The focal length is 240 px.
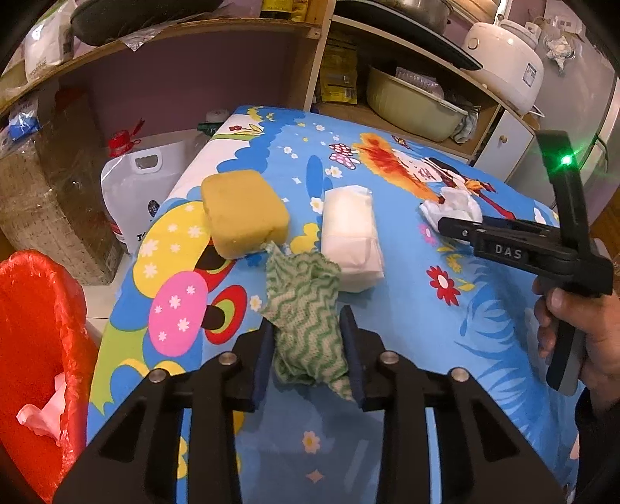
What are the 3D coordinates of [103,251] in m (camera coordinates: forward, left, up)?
(0.551, 0.653, 0.011)

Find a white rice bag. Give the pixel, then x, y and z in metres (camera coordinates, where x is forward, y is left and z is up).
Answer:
[140, 186], at (0.436, 0.390, 0.158)

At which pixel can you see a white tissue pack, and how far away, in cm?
[351,237], 15.6 cm

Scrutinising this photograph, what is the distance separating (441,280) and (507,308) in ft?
0.329

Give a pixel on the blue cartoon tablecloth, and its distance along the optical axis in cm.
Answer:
(407, 310), 16.2 cm

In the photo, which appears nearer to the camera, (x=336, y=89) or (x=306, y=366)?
(x=306, y=366)

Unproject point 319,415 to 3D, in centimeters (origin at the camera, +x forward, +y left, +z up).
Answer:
(10.9, -0.6, -8.7)

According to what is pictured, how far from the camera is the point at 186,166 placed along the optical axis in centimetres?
45.5

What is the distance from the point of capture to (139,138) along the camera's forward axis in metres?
0.481

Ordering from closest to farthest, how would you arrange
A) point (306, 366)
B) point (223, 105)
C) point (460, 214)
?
point (306, 366) < point (460, 214) < point (223, 105)

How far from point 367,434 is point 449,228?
0.612ft

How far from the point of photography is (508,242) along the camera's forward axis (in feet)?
0.404

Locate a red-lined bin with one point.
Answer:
(35, 349)

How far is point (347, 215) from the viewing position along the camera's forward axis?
0.170 metres

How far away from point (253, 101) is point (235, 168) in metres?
0.526

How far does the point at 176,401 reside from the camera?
0.061 metres

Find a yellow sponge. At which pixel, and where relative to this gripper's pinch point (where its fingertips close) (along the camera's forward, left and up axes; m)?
(244, 213), offset (0.014, 0.040, 0.061)

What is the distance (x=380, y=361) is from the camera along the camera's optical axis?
7.4 cm

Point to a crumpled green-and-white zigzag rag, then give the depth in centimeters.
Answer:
(306, 310), 11.0 centimeters

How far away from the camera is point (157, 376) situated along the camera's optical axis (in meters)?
0.061

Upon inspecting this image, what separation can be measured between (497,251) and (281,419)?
7.10 inches

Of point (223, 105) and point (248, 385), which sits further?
point (223, 105)

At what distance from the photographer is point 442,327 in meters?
0.159
